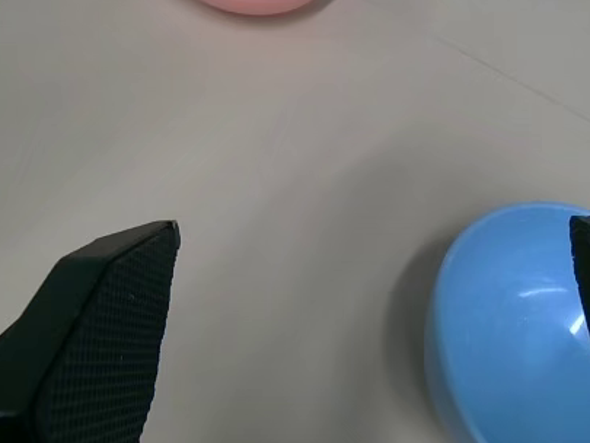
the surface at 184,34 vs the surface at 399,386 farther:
the surface at 184,34
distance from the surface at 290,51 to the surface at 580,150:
18.9 cm
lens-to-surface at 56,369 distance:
6.3 cm
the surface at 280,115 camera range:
30.6 cm
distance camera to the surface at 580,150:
34.6 cm
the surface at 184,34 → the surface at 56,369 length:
28.9 cm
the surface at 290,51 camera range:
33.5 cm
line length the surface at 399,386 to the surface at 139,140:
16.3 cm
